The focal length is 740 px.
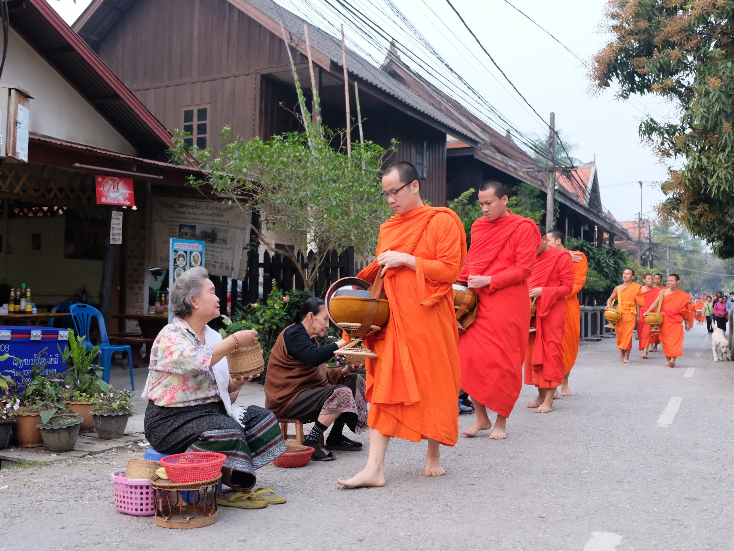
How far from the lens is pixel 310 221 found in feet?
30.8

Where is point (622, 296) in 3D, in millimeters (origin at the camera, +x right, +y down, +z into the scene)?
(4756, 398, 13833)

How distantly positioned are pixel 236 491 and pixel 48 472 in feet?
4.80

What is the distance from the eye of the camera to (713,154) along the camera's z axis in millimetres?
11985

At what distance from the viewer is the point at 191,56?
1605 centimetres

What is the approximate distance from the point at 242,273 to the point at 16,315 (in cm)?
314

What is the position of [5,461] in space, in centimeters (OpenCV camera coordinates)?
(-236, 121, 475)

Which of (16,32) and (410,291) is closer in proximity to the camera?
(410,291)

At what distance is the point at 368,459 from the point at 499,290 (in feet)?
5.60

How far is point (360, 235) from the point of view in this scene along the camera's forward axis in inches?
388

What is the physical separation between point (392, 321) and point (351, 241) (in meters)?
5.79

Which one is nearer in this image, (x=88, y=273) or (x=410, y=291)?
(x=410, y=291)

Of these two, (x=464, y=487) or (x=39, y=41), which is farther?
(x=39, y=41)

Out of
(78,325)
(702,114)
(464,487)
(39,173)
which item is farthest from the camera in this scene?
(702,114)

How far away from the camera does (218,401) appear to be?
3.73 meters

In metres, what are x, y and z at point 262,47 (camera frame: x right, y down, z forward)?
(-2.15, -4.67, 15.07)

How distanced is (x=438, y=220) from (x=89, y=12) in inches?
592

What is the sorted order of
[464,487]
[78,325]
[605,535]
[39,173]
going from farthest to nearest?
[39,173] → [78,325] → [464,487] → [605,535]

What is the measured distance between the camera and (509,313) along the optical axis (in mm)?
5516

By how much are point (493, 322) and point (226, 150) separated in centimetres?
562

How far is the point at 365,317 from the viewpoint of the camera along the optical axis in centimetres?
409

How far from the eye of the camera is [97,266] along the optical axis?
483 inches

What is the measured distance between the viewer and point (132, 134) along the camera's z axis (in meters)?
10.6
